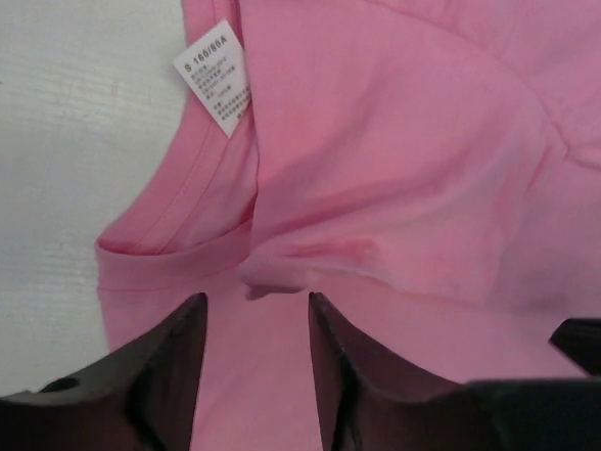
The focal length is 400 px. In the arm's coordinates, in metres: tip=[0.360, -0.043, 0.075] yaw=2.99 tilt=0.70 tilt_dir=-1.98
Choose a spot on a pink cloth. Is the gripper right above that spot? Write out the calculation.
Pink cloth: pixel (407, 175)
Where the gripper would land: (240, 263)
Error right in the image ~ 0.090 m
Error up in the image ~ 0.044 m
Image right, in the arm's axes = (cos(yaw), sin(yaw)) = (cos(2.99), sin(2.99)) = (-0.989, 0.151)
Image up, in the arm's axes = (-sin(yaw), cos(yaw)) = (-0.151, -0.989)
Move = error right * image right + error up * image up = 0.090 * (-0.989, 0.151) + 0.044 * (-0.151, -0.989) = (-0.096, -0.030) m
New position = tip + move = (0.360, -0.043) + (-0.096, -0.030) = (0.264, -0.073) m
Length of the move = sqrt((-0.096)**2 + (-0.030)**2) = 0.101 m
Lined up (within 0.02 m)? 0.101 >= 0.02, so no
